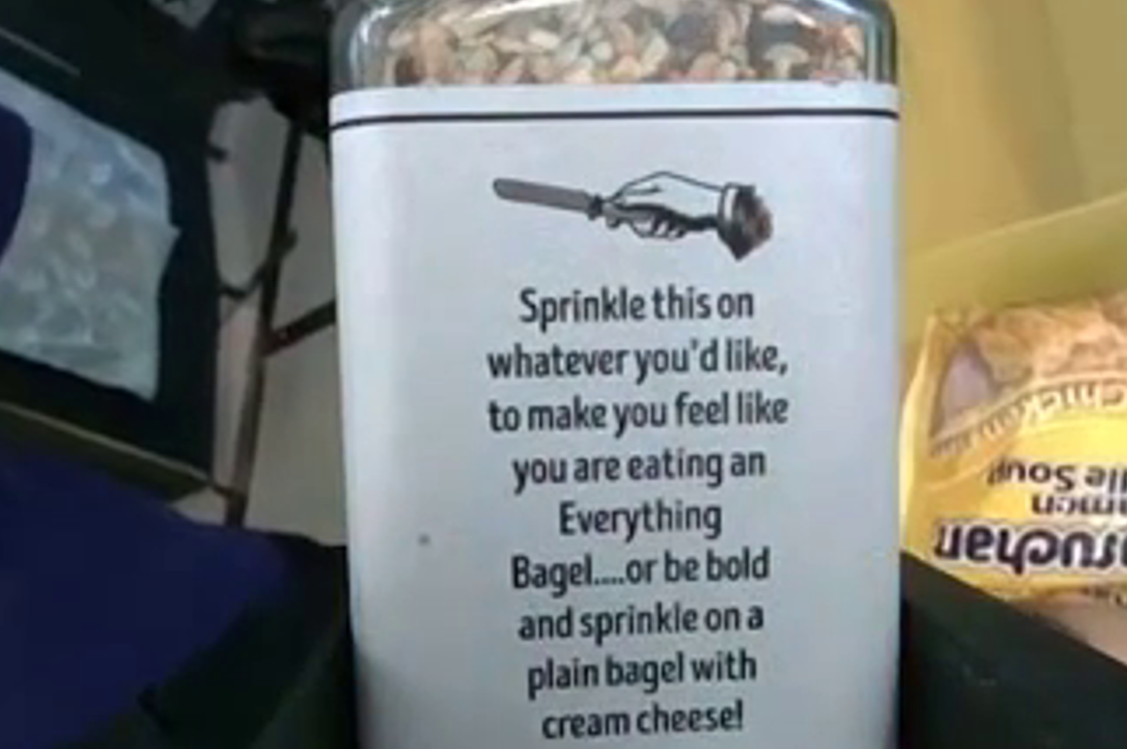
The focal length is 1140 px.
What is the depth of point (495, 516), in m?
0.084
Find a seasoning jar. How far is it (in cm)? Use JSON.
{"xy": [617, 106], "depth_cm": 8.2}
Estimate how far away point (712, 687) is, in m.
0.086
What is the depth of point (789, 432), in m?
0.085
